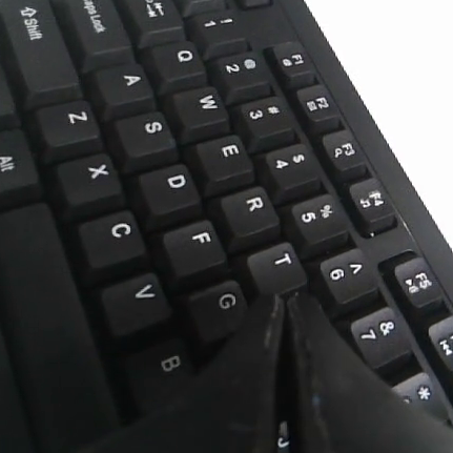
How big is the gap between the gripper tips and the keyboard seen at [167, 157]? Roughly 69 millimeters.
